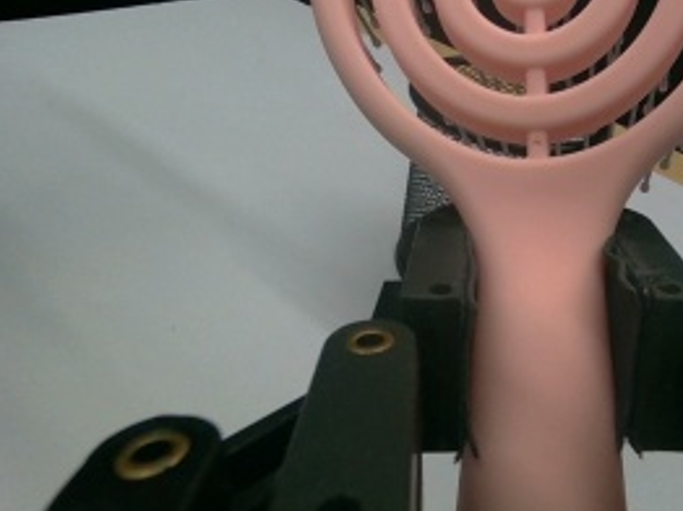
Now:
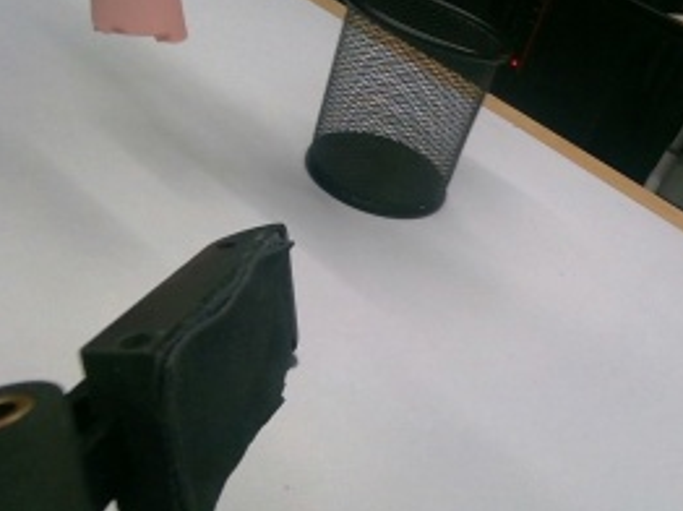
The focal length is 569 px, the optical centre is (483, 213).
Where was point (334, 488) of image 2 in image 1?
out of view
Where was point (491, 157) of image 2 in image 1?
hidden
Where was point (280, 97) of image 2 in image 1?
[356, 172]
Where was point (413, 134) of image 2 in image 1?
hidden
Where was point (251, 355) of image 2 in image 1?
on the gripper
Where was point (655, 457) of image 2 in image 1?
out of view
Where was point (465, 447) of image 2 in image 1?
out of view
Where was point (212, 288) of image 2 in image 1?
on the gripper
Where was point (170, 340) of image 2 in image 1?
on the gripper
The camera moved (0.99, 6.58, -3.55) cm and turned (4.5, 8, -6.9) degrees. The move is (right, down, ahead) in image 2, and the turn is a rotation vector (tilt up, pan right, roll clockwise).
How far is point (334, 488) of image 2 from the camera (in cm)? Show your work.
Same point in image 1: out of view, so can't triangulate
Estimated depth ≈ 17.0 cm
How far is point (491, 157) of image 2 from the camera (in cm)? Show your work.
Same point in image 1: hidden, so can't triangulate
Estimated depth ≈ 42.0 cm
